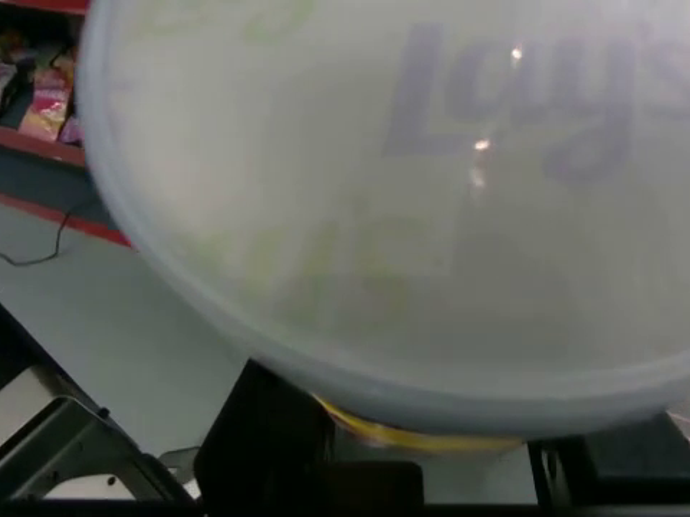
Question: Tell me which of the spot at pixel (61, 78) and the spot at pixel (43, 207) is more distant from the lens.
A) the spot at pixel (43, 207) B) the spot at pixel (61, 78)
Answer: A

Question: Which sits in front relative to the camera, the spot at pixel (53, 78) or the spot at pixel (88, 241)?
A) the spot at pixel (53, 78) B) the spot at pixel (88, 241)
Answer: A

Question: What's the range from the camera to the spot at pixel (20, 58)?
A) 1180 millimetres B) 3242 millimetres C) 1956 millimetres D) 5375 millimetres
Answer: A

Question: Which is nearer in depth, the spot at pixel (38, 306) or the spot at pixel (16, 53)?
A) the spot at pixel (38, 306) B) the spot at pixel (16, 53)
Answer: B

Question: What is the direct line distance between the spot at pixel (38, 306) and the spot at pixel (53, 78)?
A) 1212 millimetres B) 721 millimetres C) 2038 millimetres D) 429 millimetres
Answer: B

